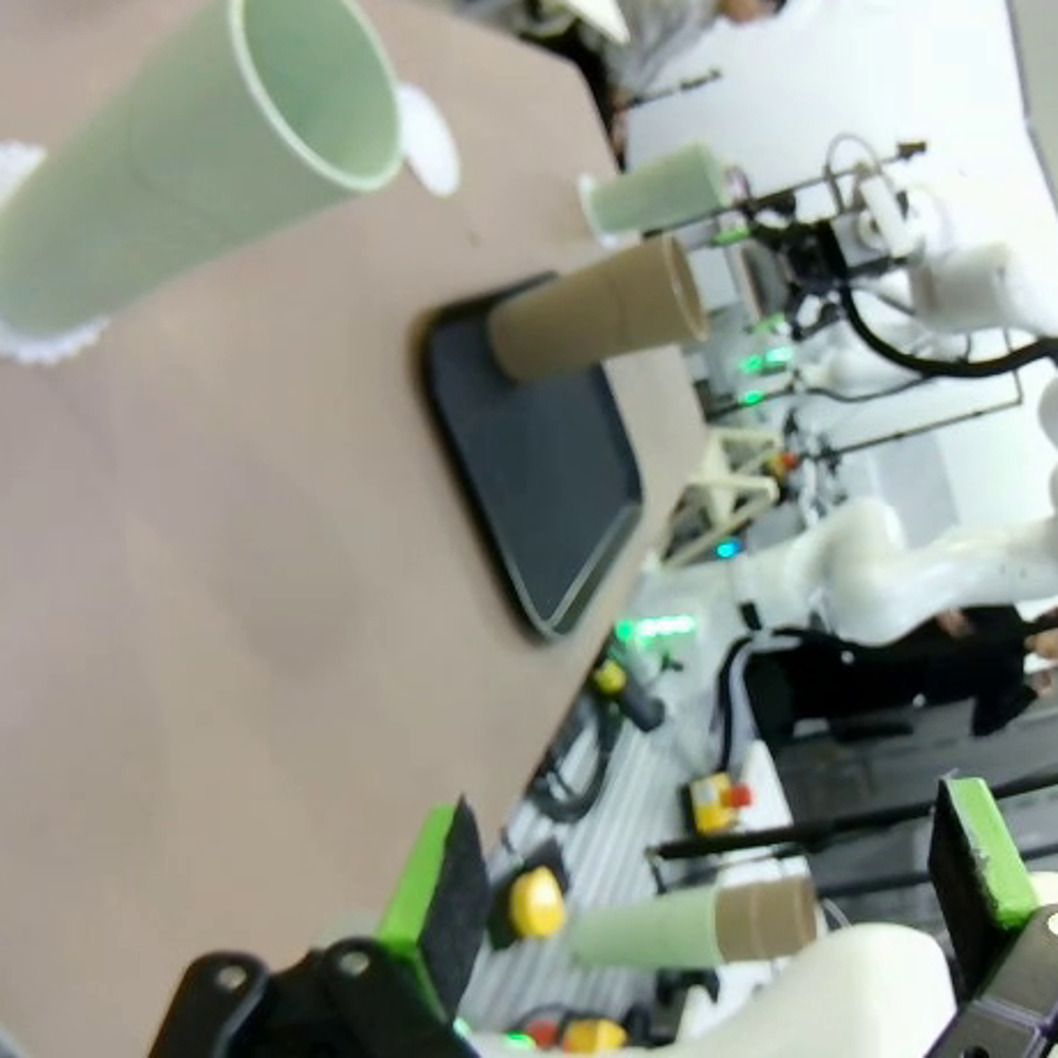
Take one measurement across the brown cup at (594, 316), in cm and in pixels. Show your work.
Actual size ~ 7.0 cm
Edge pixels: (579, 269), (607, 357)
Apparent size = sqrt((607 - 579)**2 + (357 - 269)**2) = 92 px
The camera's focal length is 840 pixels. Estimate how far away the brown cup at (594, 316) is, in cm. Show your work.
Depth = focal length * actual size / apparent size = 840 * 7.0 / 92 = 63.9 cm
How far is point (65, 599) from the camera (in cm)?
26.1
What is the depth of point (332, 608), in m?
0.410
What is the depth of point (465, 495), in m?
0.565
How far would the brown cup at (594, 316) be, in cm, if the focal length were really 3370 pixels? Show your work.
Depth = focal length * actual size / apparent size = 3370 * 7.0 / 92 = 256.4 cm
